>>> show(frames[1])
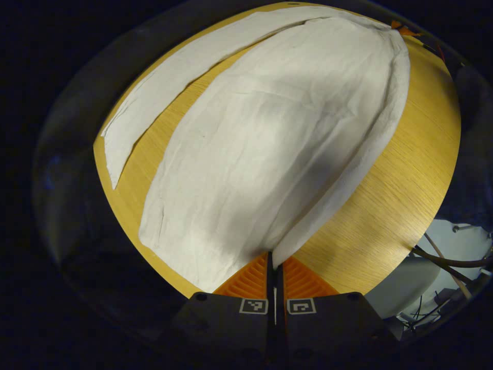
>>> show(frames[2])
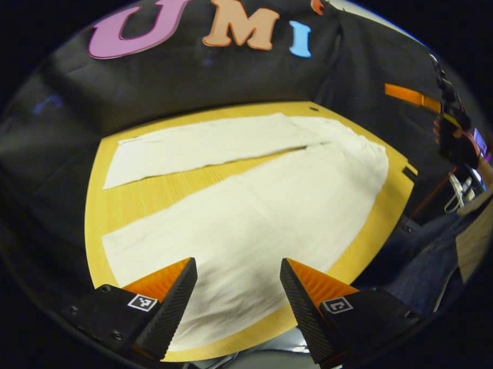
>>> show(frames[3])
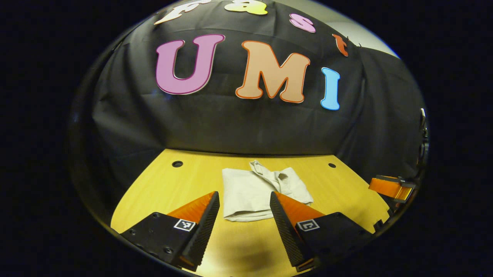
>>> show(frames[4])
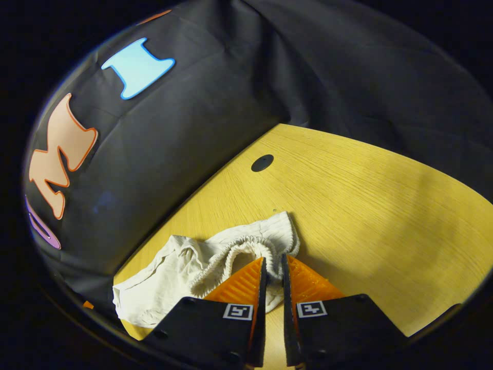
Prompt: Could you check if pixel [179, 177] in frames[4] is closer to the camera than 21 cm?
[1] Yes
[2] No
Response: [2]

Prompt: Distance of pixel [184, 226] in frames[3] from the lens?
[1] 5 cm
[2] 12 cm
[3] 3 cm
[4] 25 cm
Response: [1]

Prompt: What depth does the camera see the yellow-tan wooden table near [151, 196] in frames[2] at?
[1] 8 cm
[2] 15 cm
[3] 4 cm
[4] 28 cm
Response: [4]

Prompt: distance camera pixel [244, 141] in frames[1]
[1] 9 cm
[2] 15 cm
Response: [2]

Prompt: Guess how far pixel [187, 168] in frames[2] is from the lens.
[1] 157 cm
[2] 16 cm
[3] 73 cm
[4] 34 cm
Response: [4]

